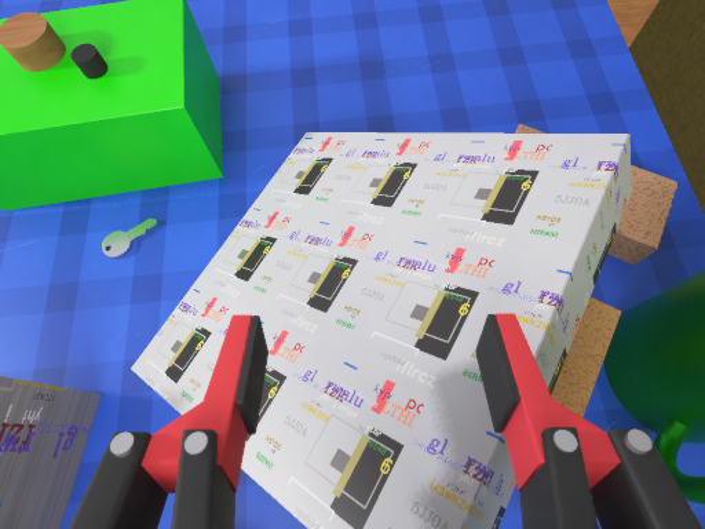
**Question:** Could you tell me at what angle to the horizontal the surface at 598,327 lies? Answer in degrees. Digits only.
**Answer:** 0

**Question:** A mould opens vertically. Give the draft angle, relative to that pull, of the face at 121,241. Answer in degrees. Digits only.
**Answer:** 88

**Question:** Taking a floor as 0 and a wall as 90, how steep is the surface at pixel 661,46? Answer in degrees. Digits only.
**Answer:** 90

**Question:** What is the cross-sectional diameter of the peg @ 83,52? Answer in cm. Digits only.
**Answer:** 1.4

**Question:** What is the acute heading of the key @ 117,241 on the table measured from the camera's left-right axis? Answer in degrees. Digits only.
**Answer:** 35

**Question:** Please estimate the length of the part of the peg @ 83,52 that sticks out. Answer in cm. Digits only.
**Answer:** 1.2

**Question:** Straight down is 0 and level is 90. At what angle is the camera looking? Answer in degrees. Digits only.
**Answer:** 22

